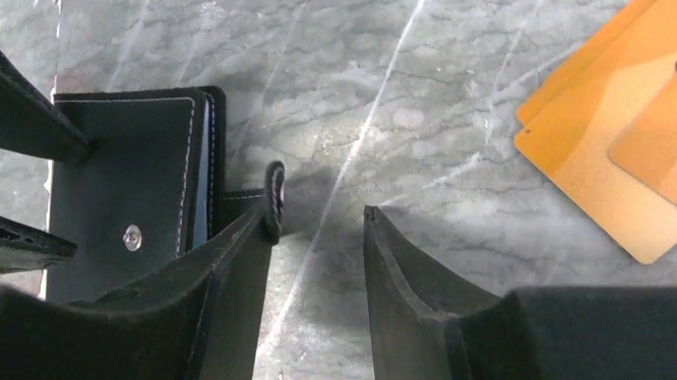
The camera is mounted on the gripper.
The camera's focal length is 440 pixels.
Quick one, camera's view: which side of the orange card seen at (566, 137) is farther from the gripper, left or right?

Right

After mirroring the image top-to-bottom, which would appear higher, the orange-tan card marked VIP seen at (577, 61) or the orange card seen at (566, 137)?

The orange card

